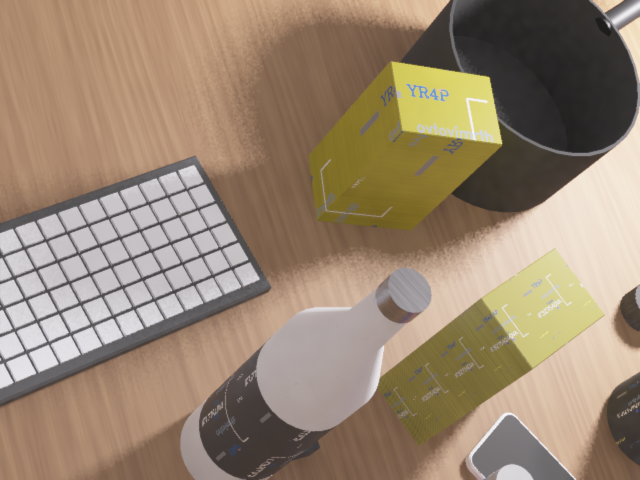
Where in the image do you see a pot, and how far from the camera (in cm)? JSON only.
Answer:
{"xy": [539, 89], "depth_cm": 144.4}

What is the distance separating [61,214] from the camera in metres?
1.138

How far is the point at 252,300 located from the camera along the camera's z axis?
1198mm

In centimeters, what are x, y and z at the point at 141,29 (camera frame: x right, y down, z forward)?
(-15.5, -18.3, 127.2)

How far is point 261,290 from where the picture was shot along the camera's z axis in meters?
1.191

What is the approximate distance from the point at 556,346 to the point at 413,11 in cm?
46.1

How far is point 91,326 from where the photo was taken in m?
1.110

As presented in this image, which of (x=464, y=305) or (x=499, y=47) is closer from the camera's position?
(x=464, y=305)

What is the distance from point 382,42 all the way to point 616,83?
223 mm

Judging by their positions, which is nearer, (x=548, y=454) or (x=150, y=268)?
(x=150, y=268)

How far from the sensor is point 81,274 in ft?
3.682

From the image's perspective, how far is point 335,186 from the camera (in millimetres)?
1233

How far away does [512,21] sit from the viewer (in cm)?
141.3

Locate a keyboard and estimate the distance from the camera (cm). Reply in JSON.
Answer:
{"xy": [116, 274], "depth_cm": 113.8}

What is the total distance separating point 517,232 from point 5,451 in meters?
0.533

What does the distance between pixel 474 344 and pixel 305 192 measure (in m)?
0.245

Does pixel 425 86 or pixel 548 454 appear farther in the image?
pixel 548 454

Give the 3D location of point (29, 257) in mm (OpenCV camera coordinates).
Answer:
(-221, 13, 1113)

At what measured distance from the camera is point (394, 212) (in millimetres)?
1263
